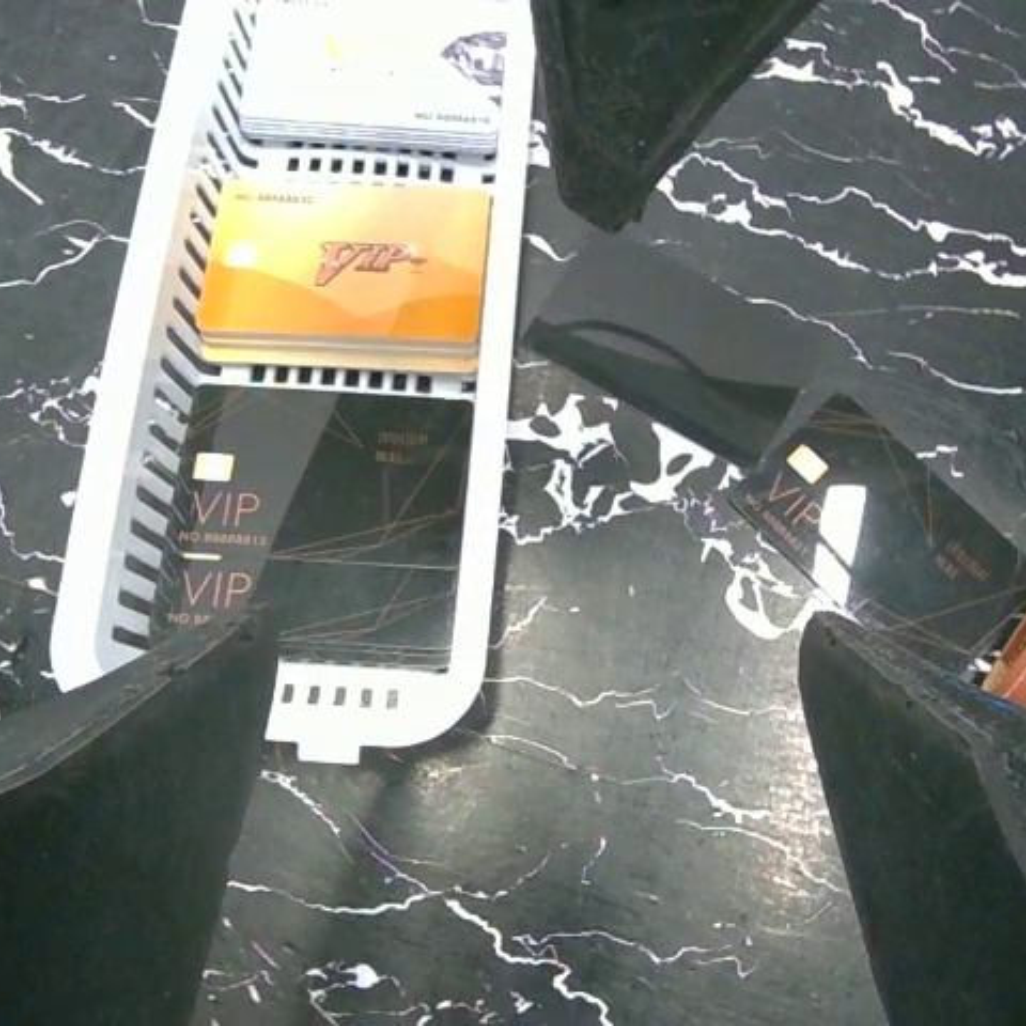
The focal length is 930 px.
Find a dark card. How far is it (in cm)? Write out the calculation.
Position in the image: (845, 501)
Endpoints: (784, 445), (997, 640)
Apparent size = sqrt((997 - 784)**2 + (640 - 445)**2) = 289 px
True size ~ 8.6 cm
Depth = focal length * true size / apparent size = 930 * 8.6 / 289 = 27.7 cm
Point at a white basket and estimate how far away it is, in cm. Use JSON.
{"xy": [334, 717], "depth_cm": 22.3}
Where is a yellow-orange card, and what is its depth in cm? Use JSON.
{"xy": [347, 261], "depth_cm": 28.5}
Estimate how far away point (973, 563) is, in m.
0.281
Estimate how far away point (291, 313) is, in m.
0.281
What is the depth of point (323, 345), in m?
0.283
